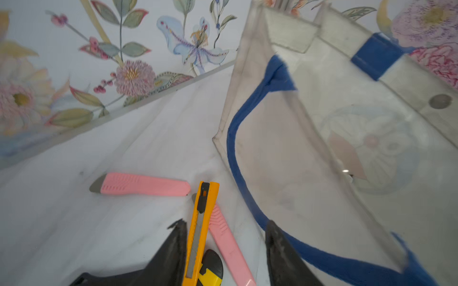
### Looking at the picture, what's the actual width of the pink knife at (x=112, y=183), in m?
0.029 m

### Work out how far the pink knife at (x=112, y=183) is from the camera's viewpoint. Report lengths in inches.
10.4 in

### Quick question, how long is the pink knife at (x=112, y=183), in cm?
15.6 cm

